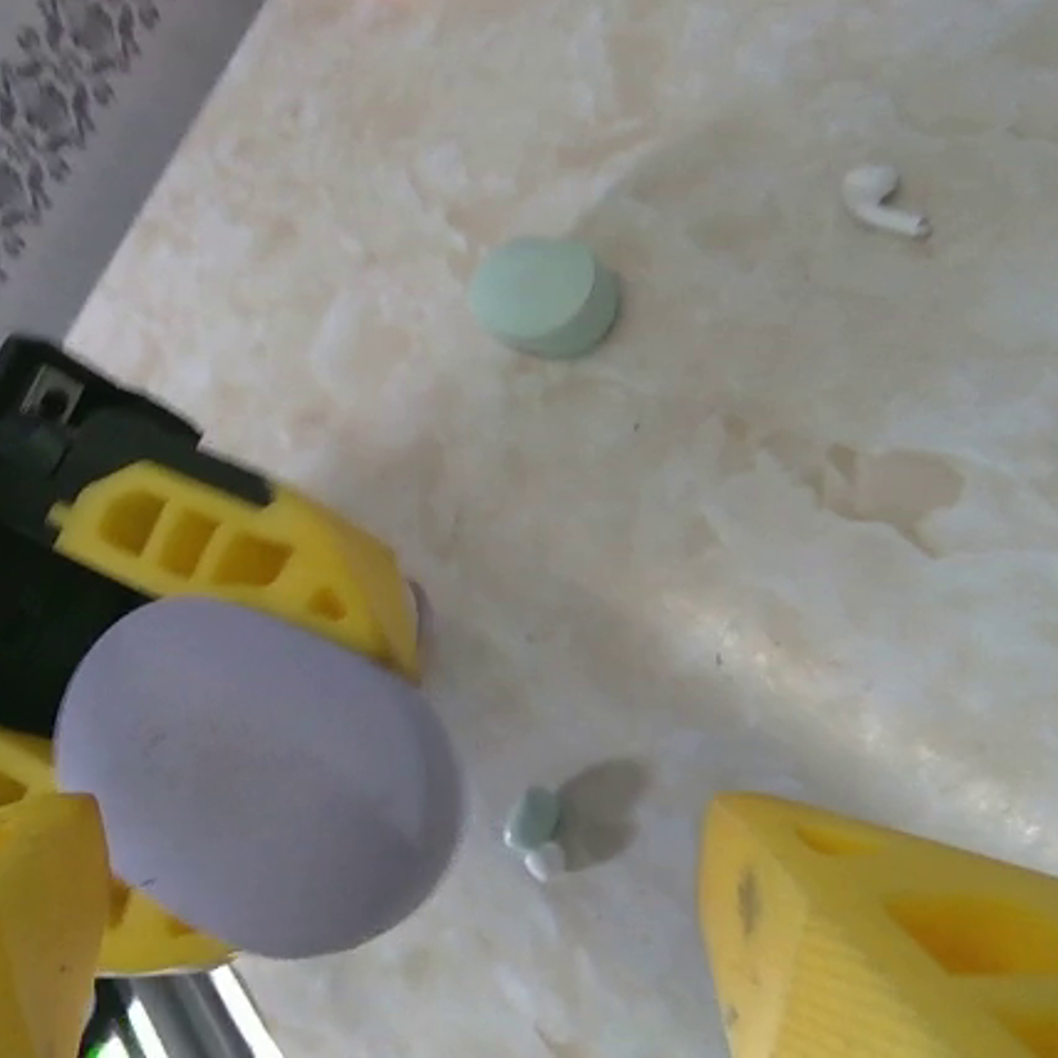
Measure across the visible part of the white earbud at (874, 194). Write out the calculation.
Physical size ≈ 2.5 cm
Opposite edges: (858, 168), (898, 233)
Size in the image = √((898 − 858)² + (233 − 168)²) = 76 px
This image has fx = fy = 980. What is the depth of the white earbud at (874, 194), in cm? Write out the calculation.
Depth = focal length × physical size ÷ size in the image = 980 × 2.5 ÷ 76 = 32.2 cm
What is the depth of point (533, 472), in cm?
36.7
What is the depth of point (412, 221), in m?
0.463
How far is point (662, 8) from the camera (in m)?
0.405
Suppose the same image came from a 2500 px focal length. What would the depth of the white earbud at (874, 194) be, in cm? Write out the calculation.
Depth = focal length × physical size ÷ size in the image = 2500 × 2.5 ÷ 76 = 82.2 cm
